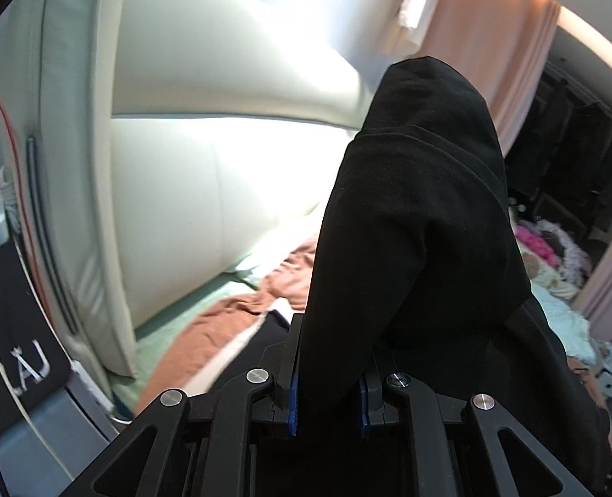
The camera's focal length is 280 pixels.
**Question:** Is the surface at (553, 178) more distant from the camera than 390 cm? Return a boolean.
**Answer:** False

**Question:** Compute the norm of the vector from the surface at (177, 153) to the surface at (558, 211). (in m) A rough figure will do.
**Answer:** Roughly 2.89 m

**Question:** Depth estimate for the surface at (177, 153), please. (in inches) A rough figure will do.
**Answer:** Roughly 16 in

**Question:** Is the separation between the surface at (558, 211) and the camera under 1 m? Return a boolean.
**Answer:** False

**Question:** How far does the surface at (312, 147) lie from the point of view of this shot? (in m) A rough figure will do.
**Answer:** Roughly 0.85 m

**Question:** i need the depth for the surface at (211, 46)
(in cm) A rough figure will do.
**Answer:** Roughly 35 cm

